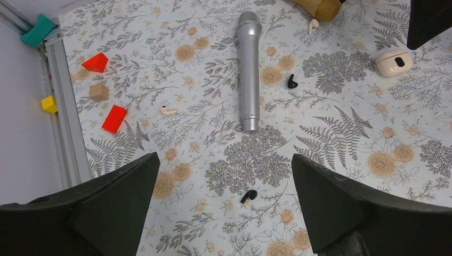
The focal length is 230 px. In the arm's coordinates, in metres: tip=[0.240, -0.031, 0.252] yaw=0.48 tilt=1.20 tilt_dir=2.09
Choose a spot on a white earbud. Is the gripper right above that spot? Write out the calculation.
White earbud: pixel (165, 111)
Where the gripper would land: (242, 189)
Offset right in the picture ≈ -0.140 m
Offset up in the picture ≈ 0.140 m
Picture right, in the arm's axes = (cos(yaw), sin(yaw)) = (cos(0.48), sin(0.48)) = (0.887, 0.462)
Picture up, in the arm's axes = (-sin(yaw), cos(yaw)) = (-0.462, 0.887)
Move = offset right × picture right + offset up × picture up = -0.140 × (0.887, 0.462) + 0.140 × (-0.462, 0.887) = (-0.189, 0.059) m
Target = tip + move = (0.240, -0.031) + (-0.189, 0.059) = (0.051, 0.028) m
Distance to move = √((-0.189)² + 0.059²) = 0.198 m
Lined up (within 0.02 m)? 0.198 ≥ 0.02, so no
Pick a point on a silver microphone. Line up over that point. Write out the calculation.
Silver microphone: pixel (250, 26)
Where the gripper would land: (242, 189)
Offset right in the picture ≈ 0.023 m
Offset up in the picture ≈ 0.283 m
Picture right, in the arm's axes = (cos(yaw), sin(yaw)) = (cos(0.48), sin(0.48)) = (0.887, 0.462)
Picture up, in the arm's axes = (-sin(yaw), cos(yaw)) = (-0.462, 0.887)
Move = offset right × picture right + offset up × picture up = 0.023 × (0.887, 0.462) + 0.283 × (-0.462, 0.887) = (-0.110, 0.262) m
Target = tip + move = (0.240, -0.031) + (-0.110, 0.262) = (0.130, 0.231) m
Distance to move = √((-0.110)² + 0.262²) = 0.284 m
Lined up before moving (within 0.02 m)? 0.284 ≥ 0.02, so no
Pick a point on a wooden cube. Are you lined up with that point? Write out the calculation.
Wooden cube: pixel (99, 90)
Where the gripper would land: (242, 189)
Offset right in the picture ≈ -0.269 m
Offset up in the picture ≈ 0.183 m
Picture right, in the arm's axes = (cos(yaw), sin(yaw)) = (cos(0.48), sin(0.48)) = (0.887, 0.462)
Picture up, in the arm's axes = (-sin(yaw), cos(yaw)) = (-0.462, 0.887)
Move = offset right × picture right + offset up × picture up = -0.269 × (0.887, 0.462) + 0.183 × (-0.462, 0.887) = (-0.323, 0.038) m
Target = tip + move = (0.240, -0.031) + (-0.323, 0.038) = (-0.083, 0.007) m
Distance to move = √((-0.323)² + 0.038²) = 0.325 m
Lined up (within 0.02 m)? 0.325 ≥ 0.02, so no
